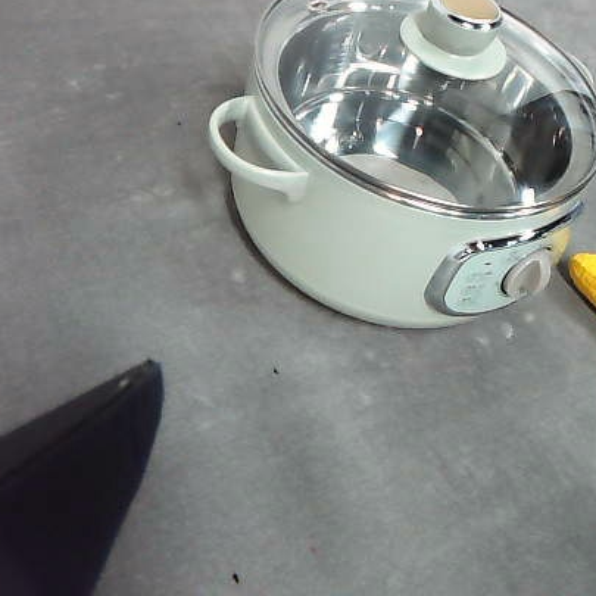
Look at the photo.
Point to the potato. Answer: This image doesn't seem to have a potato in it.
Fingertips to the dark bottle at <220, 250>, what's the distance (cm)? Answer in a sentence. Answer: This photo doesn't show any dark bottle.
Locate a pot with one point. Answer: <349, 236>
